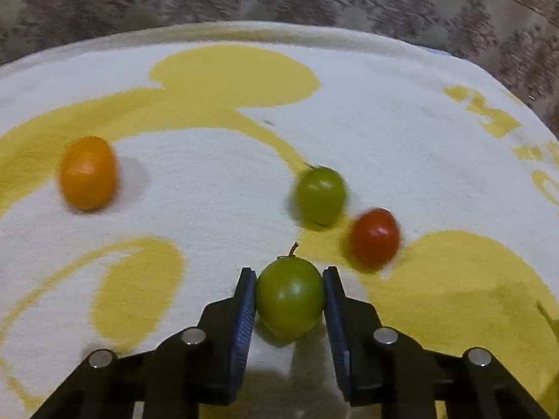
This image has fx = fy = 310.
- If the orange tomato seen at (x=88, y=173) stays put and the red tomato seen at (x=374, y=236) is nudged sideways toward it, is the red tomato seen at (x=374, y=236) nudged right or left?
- left
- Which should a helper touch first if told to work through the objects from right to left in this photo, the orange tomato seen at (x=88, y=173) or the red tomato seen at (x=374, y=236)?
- the red tomato
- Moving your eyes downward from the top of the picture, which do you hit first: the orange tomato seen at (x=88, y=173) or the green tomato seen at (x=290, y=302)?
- the orange tomato
